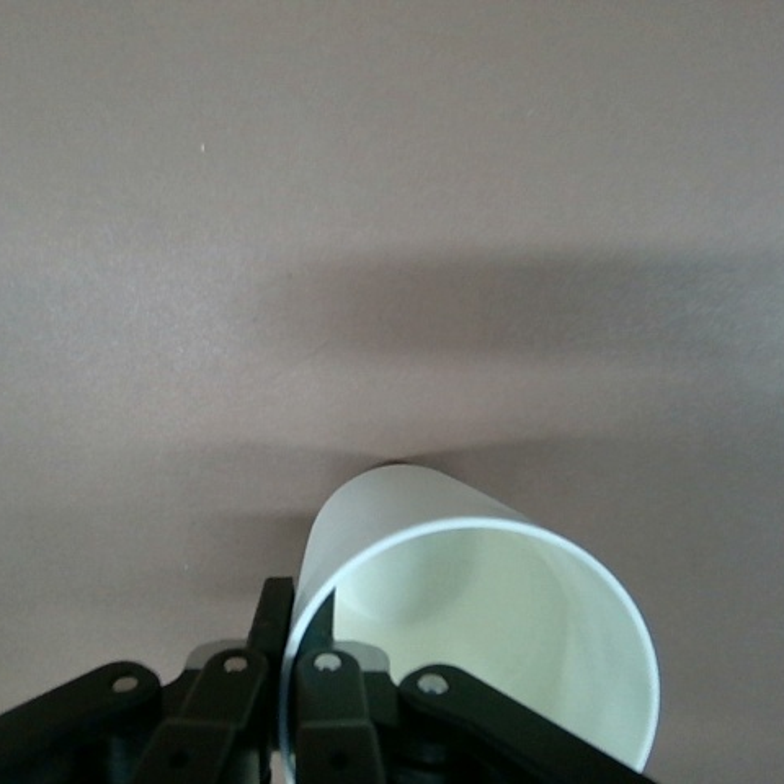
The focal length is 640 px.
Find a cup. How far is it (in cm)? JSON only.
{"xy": [441, 579], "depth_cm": 19.9}
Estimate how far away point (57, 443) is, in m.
0.211
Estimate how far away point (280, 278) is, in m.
0.200
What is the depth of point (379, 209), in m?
0.195
